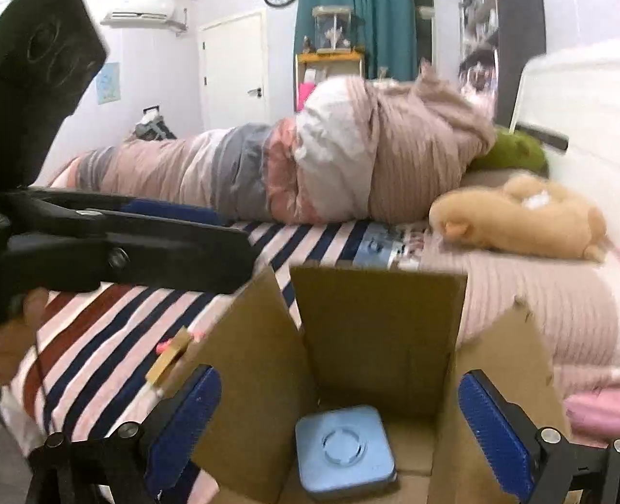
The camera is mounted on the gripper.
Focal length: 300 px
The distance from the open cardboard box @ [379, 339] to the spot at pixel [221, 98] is 365.7 centimeters.
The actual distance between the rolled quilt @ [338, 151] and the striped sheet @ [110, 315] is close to 53.8 centimeters.
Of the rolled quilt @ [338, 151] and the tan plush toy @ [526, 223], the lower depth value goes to the tan plush toy.
